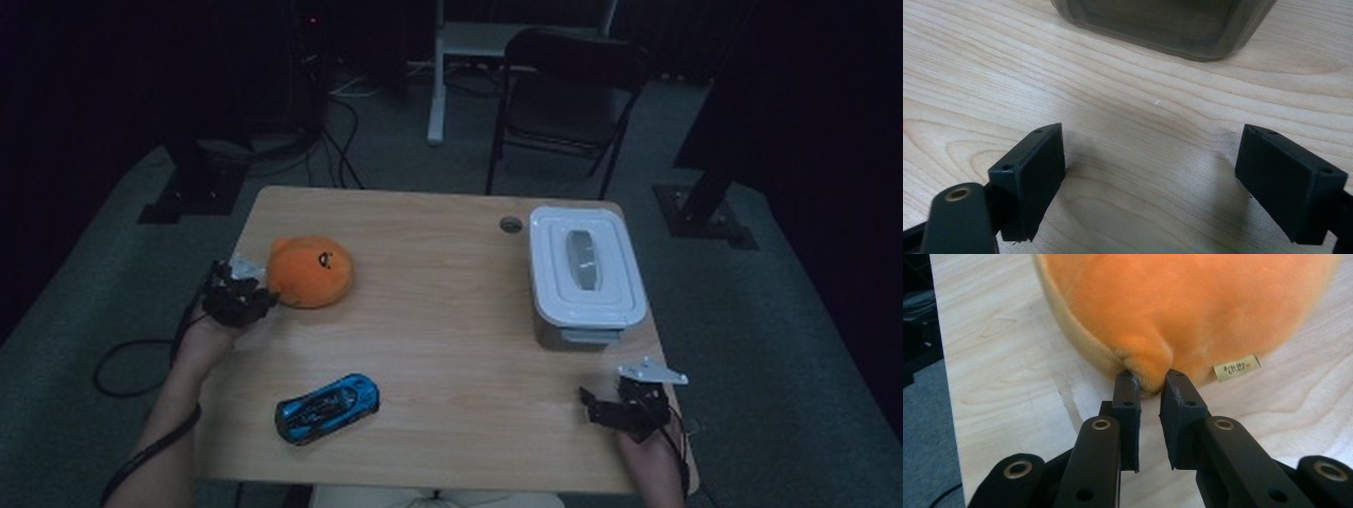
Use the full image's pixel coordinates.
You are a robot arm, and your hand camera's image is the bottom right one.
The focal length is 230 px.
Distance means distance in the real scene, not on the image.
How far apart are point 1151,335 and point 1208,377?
5.2cm

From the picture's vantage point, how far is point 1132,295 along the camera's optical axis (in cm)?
13.3

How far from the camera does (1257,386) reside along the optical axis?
0.470ft

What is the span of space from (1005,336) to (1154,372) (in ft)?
0.472

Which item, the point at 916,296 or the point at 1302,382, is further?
the point at 916,296

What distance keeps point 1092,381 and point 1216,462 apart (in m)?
0.112

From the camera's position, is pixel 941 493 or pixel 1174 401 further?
pixel 941 493

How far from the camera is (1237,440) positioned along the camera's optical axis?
66mm

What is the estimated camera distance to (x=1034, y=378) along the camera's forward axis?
0.169m

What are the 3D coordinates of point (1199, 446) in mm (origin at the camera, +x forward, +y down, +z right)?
(76, 22, 24)

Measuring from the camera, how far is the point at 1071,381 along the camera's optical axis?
163 millimetres

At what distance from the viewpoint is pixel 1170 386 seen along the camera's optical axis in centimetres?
9.5

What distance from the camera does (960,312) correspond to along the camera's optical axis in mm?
207

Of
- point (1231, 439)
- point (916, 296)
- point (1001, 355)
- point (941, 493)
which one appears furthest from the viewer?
point (916, 296)

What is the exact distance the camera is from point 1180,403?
0.080 metres

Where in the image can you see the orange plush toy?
[1190, 302]

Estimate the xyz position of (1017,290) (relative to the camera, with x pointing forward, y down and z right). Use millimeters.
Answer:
(209, -83, -101)

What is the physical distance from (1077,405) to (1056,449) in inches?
1.20

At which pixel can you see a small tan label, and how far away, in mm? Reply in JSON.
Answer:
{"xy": [1235, 368], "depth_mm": 141}
